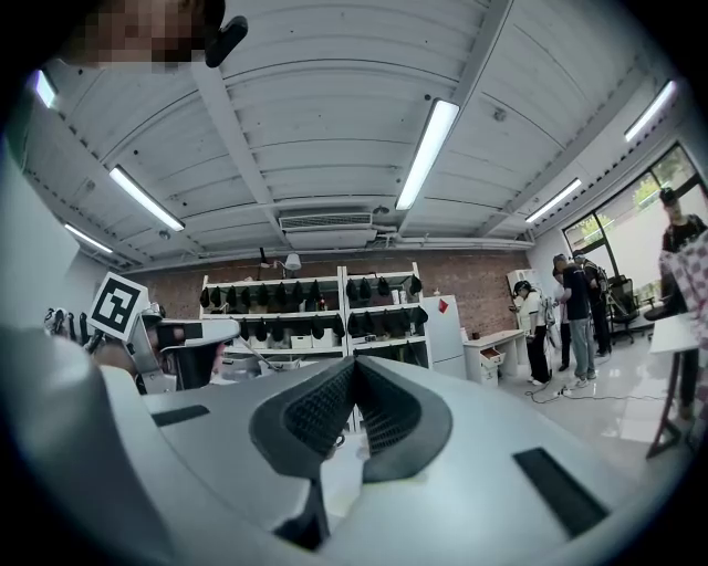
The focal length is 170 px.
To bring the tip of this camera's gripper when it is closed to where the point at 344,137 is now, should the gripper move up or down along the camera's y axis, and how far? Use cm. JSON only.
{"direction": "up", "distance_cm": 154.2}

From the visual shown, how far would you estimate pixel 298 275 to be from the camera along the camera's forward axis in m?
3.07

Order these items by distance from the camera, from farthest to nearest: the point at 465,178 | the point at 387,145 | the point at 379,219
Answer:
1. the point at 379,219
2. the point at 465,178
3. the point at 387,145

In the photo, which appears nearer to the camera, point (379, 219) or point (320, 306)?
point (320, 306)

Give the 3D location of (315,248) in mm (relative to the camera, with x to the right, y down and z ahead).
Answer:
(-657, -560, 3068)

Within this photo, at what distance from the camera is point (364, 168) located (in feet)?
6.19

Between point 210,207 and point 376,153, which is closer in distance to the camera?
point 376,153

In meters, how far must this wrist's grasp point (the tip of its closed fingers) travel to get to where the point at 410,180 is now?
1.90

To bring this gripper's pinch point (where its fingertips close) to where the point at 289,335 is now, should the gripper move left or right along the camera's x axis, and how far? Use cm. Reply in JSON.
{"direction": "left", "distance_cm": 78.2}

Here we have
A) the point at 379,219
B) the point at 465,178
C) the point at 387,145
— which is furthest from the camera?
the point at 379,219

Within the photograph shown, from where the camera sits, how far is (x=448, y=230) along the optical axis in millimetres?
3381

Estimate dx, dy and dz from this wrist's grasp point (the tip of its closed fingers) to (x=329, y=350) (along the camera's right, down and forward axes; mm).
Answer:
(-265, 858, 1871)

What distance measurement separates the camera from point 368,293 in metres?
2.19

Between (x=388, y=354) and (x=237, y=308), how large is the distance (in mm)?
2250

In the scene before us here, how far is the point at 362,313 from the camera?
2125mm

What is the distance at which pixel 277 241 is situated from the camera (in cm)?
329.1

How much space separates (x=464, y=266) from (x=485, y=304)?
983 millimetres

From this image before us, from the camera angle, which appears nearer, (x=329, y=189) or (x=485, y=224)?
(x=329, y=189)

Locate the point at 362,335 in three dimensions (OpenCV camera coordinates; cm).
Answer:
(15.8, 80.1, 225.1)

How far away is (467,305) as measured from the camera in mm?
3108

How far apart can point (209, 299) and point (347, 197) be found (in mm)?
2586

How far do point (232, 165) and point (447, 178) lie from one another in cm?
285.1

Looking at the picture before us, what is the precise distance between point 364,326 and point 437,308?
1.12 metres

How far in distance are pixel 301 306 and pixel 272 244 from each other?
1.78 metres

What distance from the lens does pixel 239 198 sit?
2.08 metres

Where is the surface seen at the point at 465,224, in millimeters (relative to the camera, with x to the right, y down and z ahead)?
(2508, -1167, 3170)

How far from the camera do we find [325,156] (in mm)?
1675
